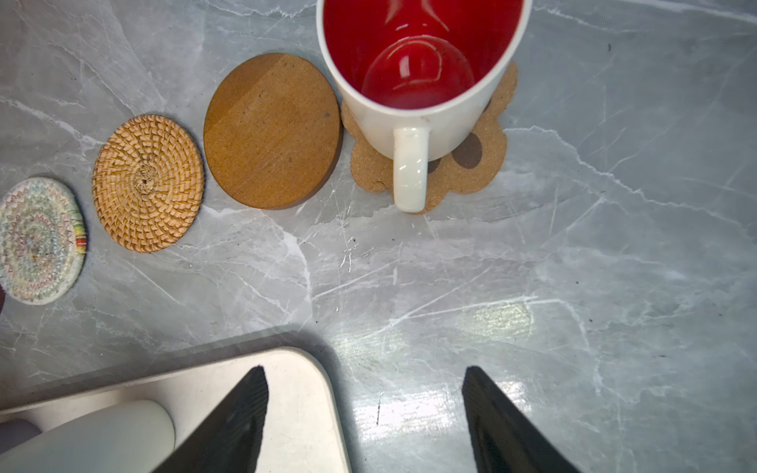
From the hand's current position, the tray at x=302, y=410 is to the left.
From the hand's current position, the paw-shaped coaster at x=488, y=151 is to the right.
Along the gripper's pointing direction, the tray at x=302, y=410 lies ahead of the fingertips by 2.3 inches.
